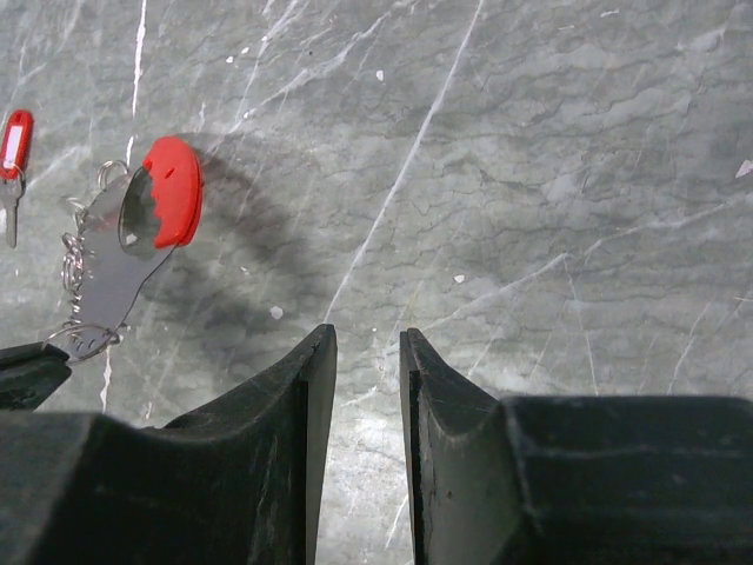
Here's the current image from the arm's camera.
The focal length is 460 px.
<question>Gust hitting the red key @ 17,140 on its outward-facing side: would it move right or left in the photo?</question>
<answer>Right.</answer>
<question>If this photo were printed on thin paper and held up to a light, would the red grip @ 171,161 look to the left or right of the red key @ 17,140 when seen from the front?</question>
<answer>Right.</answer>
